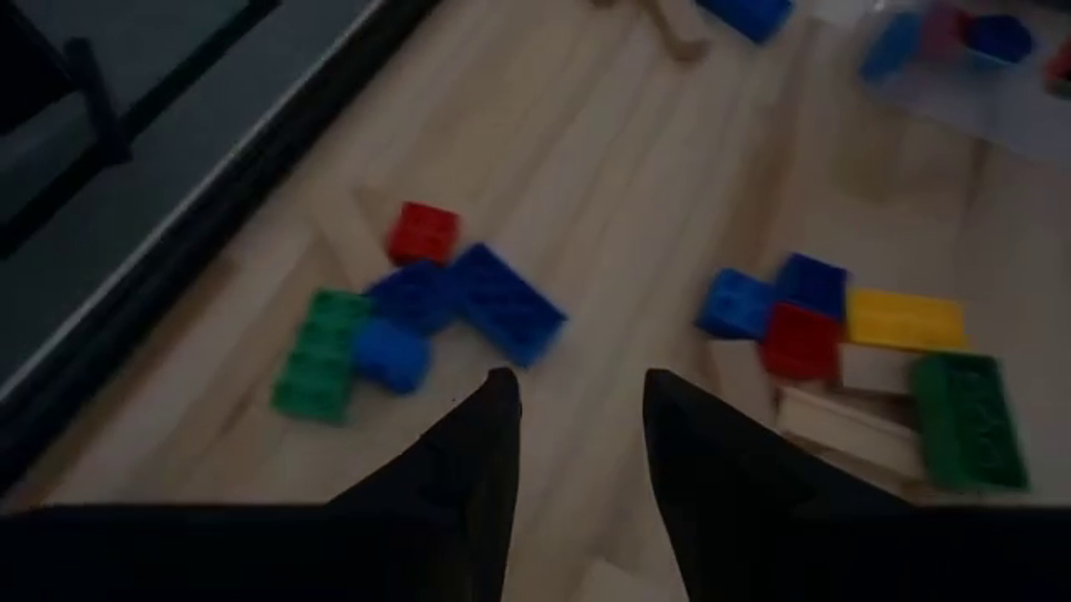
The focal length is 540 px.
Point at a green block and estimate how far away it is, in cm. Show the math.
Position in the image: (958, 385)
Opposite edges: (953, 353), (980, 489)
Size in the image = √((980 - 953)² + (489 - 353)²) = 139 px
True size ≈ 6.4 cm
Depth = focal length × true size / size in the image = 540 × 6.4 / 139 = 24.9 cm
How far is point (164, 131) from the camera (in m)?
1.34
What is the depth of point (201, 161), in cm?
131.4
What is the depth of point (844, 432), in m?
0.27
